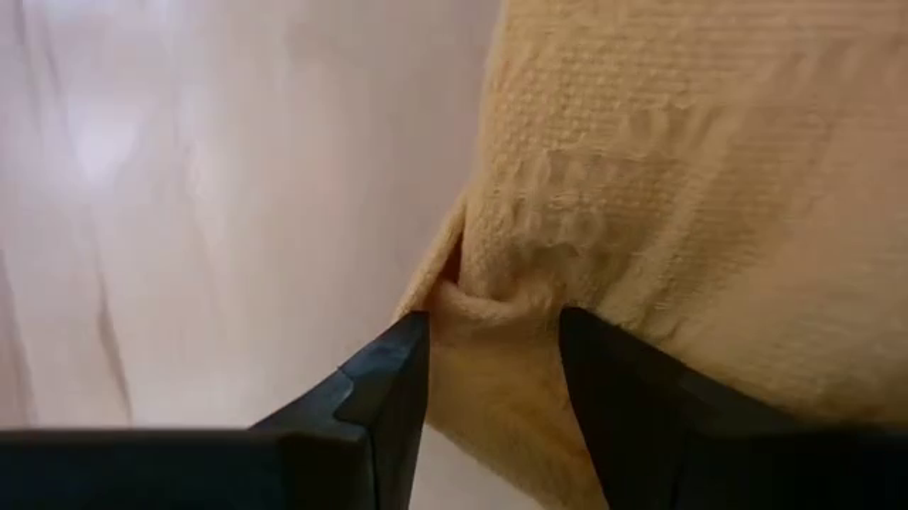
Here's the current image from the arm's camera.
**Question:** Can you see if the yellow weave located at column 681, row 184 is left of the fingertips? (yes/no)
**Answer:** No.

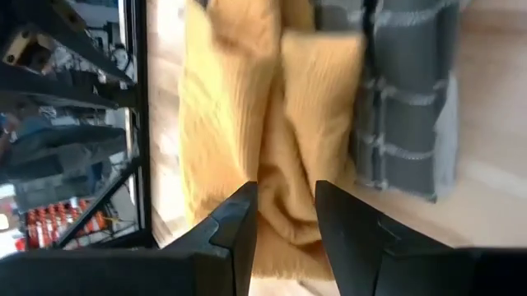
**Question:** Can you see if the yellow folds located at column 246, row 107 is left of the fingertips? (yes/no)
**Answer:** Yes.

